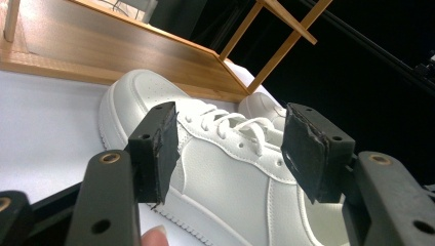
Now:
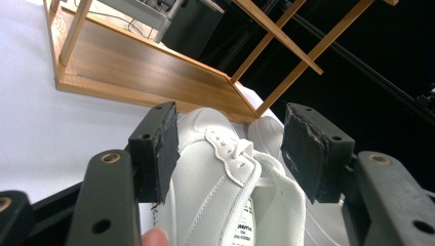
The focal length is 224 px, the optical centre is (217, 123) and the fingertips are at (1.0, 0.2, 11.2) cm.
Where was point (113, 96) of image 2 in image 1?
[76, 77]
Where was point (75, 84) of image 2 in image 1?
[25, 63]
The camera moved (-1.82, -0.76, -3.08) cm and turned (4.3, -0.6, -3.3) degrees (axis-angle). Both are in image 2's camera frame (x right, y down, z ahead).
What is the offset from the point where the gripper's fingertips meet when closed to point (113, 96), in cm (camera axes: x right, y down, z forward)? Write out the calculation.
Same point in image 1: (76, 77)
Lens distortion: small
Corrected for the turn = (76, 77) rotated by (-4.3, 0.6, 3.3) degrees = (83, 87)
Shift in x = 83 - 113 = -30 px
Pixels from centre = 83 - 217 = -134 px
Depth = (focal length * move right - pixels from centre * move ahead) / shift = (224 * (-1.82) - (-134) * (-3.08)) / (-30) = (-407.68 - 412.72) / (-30) = -820.4 / (-30) = 27.3 cm
Right of the camera: about -12.9 cm
Down from the camera: about -3.3 cm
Offset = (right, down, depth) - fingertips = (-12.9, -3.3, 27.3) - (1.0, 0.2, 11.2) = (-13.9, -3.5, 16.1) cm
Between the fingers? no
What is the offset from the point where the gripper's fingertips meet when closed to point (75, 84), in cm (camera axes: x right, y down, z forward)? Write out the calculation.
Same point in image 1: (25, 63)
Lens distortion: small
Corrected for the turn = (25, 63) rotated by (-4.3, 0.6, 3.3) degrees = (36, 71)
Shift in x = 36 - 75 = -39 px
Pixels from centre = 36 - 217 = -181 px
Depth = (focal length * move right - pixels from centre * move ahead) / shift = (224 * (-1.82) - (-181) * (-3.08)) / (-39) = (-407.68 - 557.48) / (-39) = -965.16 / (-39) = 24.7 cm
Right of the camera: about -15.9 cm
Down from the camera: about -4.3 cm
Offset = (right, down, depth) - fingertips = (-15.9, -4.3, 24.7) - (1.0, 0.2, 11.2) = (-16.9, -4.5, 13.5) cm
Between the fingers? no
